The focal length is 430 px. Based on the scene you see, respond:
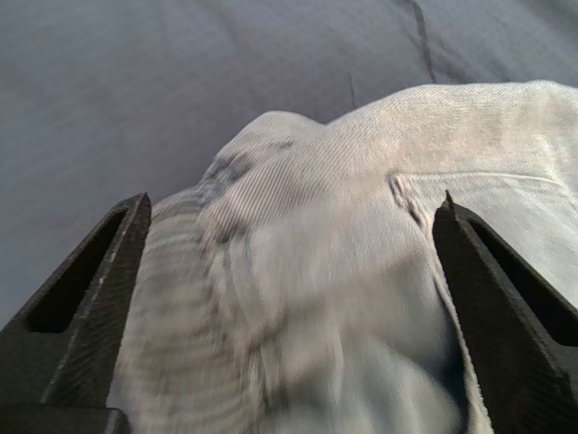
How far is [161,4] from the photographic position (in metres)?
0.24

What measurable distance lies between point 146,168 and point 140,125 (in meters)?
0.02

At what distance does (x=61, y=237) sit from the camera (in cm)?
19.0

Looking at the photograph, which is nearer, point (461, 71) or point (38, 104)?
point (38, 104)

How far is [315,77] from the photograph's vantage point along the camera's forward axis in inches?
10.64

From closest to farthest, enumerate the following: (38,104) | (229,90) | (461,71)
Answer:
(38,104) < (229,90) < (461,71)

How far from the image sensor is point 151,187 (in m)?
0.21

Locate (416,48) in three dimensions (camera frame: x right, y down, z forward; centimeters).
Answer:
(9.0, -12.0, 31.1)

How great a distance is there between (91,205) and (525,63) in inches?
13.56

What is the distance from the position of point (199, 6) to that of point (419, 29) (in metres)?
0.16

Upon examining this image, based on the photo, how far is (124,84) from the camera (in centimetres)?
21.8

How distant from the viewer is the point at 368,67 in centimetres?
28.9

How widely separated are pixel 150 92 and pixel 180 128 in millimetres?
25

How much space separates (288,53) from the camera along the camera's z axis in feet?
0.87

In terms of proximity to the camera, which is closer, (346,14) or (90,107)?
(90,107)

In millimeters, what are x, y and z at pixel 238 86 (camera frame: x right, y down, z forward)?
(-29, -75, 246)

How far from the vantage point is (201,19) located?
246 mm

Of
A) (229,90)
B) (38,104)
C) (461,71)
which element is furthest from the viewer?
(461,71)

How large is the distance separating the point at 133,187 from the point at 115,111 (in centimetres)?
4.2

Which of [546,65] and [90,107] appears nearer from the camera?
[90,107]

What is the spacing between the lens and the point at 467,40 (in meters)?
0.33

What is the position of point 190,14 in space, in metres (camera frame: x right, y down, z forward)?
(-0.057, -0.117, 0.244)
